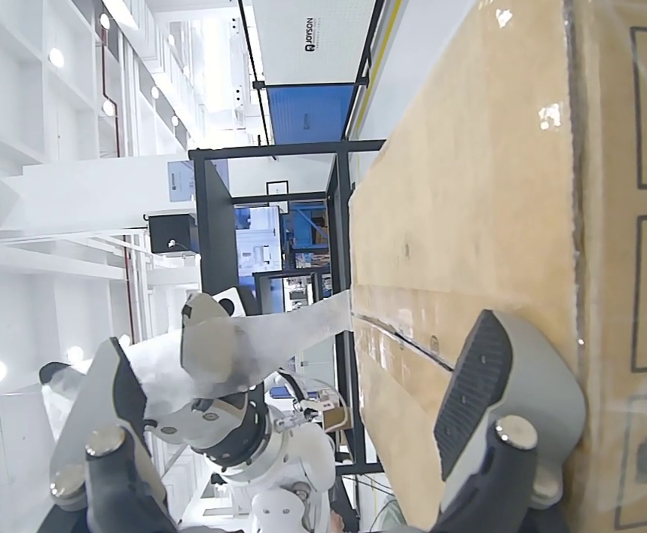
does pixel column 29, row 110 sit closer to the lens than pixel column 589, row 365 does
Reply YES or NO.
NO
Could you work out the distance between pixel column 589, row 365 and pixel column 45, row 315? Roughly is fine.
Straight line: 4.9 m.
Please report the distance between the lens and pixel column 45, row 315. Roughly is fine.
The depth is 3.8 m.
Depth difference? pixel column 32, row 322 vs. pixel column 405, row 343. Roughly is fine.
Depth difference is 3.4 m.
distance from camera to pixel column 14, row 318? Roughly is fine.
Depth: 3.4 m.
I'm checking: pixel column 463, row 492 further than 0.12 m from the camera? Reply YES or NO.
NO
